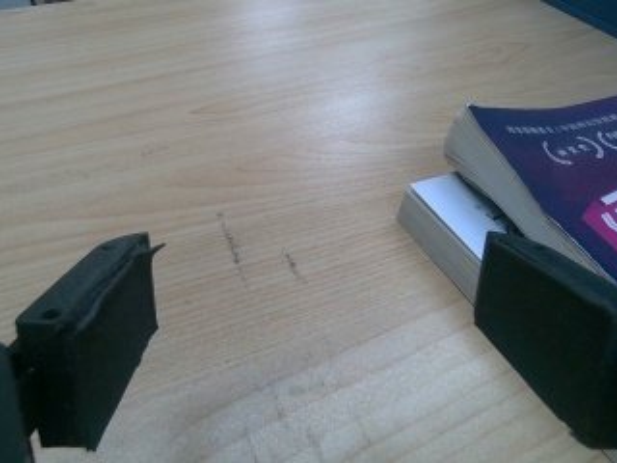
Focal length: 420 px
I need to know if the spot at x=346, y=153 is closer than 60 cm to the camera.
Yes.

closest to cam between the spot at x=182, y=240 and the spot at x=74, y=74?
The spot at x=182, y=240.

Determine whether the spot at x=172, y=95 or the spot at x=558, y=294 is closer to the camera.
The spot at x=558, y=294.

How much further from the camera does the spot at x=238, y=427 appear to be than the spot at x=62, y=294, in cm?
~6.4 cm.

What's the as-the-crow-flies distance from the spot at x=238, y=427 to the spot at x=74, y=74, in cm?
~23.7 cm.

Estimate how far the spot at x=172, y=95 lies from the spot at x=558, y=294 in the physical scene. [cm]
~22.8 cm.

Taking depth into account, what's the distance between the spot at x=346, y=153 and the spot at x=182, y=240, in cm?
~9.8 cm.

